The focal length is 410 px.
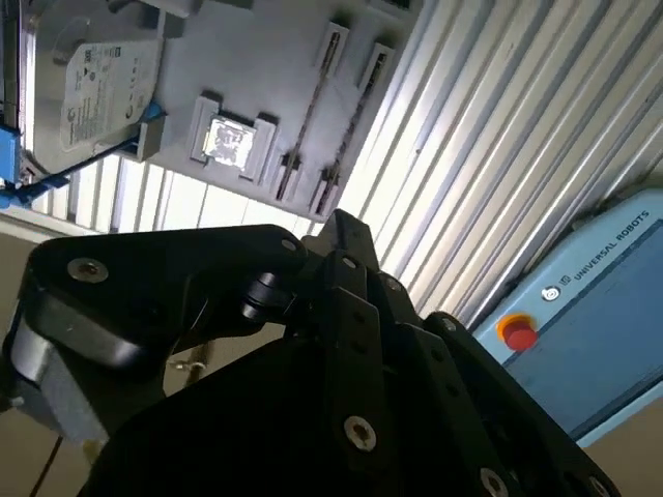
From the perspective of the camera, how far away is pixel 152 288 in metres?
0.078

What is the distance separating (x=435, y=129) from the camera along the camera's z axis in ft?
1.132

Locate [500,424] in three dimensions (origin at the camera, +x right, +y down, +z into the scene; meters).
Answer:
(0.039, 0.040, 0.092)

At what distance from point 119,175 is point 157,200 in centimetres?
3.9

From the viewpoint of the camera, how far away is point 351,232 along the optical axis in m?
0.146

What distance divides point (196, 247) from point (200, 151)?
268mm

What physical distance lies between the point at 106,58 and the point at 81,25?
32 millimetres

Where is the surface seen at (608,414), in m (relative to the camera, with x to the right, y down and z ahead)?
(0.322, 0.194, 0.470)

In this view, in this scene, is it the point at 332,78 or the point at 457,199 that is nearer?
the point at 332,78

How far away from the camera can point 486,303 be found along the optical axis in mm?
429

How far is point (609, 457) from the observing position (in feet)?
1.761

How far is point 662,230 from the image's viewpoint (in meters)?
0.353

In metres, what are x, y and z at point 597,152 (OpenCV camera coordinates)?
(0.232, -0.083, 0.353)

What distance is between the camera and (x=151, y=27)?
27.7 cm

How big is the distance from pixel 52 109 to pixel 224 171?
15.3 cm

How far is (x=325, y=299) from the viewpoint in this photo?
0.311 ft

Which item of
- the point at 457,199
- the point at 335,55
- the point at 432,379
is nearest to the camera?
the point at 432,379

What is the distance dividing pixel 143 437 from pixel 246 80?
30.9 centimetres

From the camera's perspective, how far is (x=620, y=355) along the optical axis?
423 mm

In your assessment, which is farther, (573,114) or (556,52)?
(573,114)

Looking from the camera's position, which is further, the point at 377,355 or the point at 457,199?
the point at 457,199

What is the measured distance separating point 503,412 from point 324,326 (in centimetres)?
4.6

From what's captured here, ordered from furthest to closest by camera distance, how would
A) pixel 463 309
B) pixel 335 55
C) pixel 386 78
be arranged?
pixel 463 309 → pixel 386 78 → pixel 335 55
